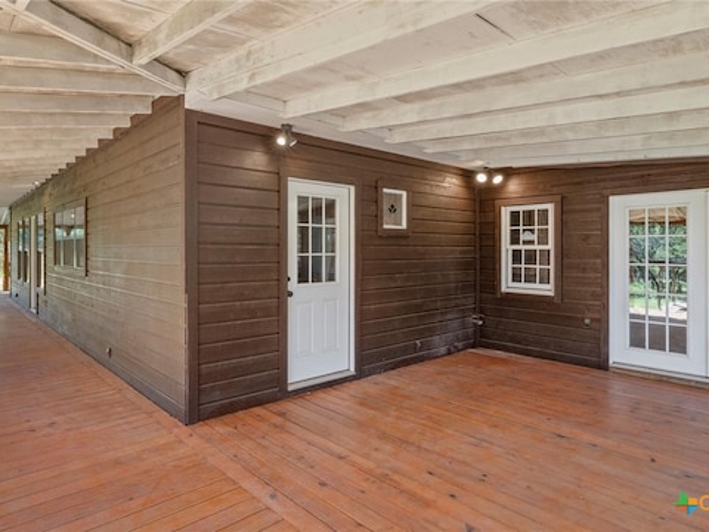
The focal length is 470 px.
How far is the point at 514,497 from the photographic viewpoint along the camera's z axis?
8.41 feet

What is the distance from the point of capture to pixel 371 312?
194 inches

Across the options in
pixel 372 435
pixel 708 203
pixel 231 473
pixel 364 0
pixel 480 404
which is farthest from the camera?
pixel 708 203

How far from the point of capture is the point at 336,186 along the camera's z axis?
15.2 feet

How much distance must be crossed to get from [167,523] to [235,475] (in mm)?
541

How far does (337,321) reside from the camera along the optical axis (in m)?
4.66

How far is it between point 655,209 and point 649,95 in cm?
238

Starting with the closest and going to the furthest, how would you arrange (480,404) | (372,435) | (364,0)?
(364,0) < (372,435) < (480,404)

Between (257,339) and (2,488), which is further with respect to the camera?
(257,339)

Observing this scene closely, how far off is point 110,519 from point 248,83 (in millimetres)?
2509

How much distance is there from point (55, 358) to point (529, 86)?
559cm

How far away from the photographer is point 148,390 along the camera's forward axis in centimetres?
394

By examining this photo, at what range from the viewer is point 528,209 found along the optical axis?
602 centimetres

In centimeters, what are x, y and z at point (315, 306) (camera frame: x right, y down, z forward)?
(-39, 39, 446)

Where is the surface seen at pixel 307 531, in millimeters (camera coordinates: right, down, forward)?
(-223, 1244, 2170)

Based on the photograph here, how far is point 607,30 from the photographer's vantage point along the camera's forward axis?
89.8 inches

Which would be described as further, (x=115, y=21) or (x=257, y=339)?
(x=257, y=339)

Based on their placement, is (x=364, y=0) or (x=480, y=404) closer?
(x=364, y=0)

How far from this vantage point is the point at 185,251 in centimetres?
339

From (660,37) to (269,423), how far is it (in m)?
3.26

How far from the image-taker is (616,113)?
332 centimetres

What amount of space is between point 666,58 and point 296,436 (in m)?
3.20

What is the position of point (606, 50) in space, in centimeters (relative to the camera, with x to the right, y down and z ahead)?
(124, -107, 242)
